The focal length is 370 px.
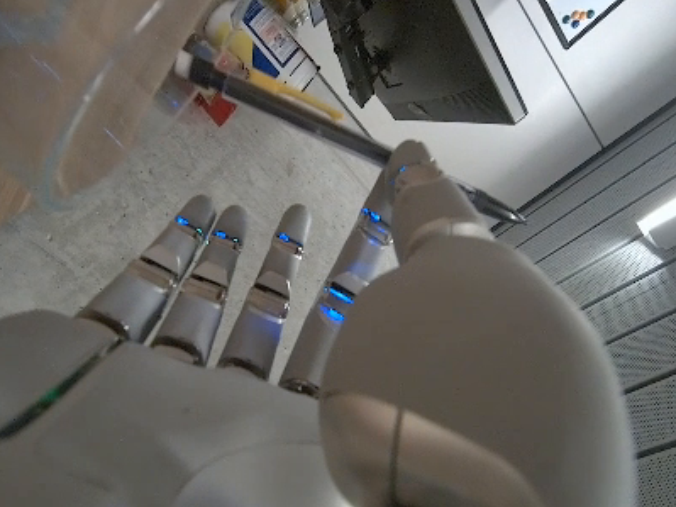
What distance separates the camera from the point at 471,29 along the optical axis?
0.595 m

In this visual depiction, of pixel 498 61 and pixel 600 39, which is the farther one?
pixel 600 39

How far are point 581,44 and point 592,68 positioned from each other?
0.123 meters

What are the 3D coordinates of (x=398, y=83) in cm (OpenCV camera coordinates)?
(12.9, -33.9, 85.9)

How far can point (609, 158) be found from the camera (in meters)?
2.121

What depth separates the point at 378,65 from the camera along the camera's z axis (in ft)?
2.848

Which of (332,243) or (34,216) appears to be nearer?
(34,216)

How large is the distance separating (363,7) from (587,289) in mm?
1558

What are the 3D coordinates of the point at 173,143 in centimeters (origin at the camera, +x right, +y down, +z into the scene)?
(-30.4, -18.5, 68.1)

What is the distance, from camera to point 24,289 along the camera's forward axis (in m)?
0.347

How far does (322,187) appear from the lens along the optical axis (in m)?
1.181

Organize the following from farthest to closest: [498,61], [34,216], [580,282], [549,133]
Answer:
[549,133] → [580,282] → [498,61] → [34,216]

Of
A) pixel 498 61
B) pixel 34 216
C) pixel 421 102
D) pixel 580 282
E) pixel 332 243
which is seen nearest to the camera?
pixel 34 216

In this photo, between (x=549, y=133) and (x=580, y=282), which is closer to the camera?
(x=580, y=282)

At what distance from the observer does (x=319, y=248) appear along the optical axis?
93.0 cm

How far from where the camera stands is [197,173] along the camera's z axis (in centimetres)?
68.8

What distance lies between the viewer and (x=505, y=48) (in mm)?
1992

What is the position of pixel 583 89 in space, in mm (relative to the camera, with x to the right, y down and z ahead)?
(1221, -753, 2049)

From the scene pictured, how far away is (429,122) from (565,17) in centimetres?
69.2

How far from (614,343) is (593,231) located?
0.596 m

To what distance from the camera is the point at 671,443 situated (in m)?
1.163

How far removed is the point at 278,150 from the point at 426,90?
43.7cm

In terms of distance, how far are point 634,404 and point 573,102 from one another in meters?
1.427
